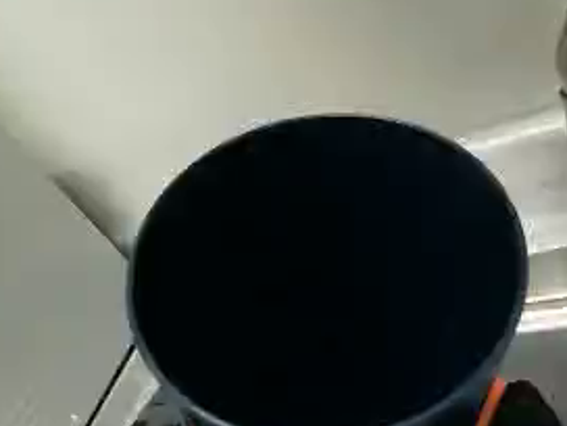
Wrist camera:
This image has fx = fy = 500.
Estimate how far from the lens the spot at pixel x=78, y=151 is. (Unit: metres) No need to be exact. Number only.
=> 0.58
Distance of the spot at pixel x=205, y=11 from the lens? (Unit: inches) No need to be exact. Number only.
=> 18
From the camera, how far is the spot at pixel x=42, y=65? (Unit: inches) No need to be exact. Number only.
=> 21
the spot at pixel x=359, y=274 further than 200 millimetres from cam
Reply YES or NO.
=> NO.
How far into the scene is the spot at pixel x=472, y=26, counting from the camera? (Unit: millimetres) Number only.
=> 394
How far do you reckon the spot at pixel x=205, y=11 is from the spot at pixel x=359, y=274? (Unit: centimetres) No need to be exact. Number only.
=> 36
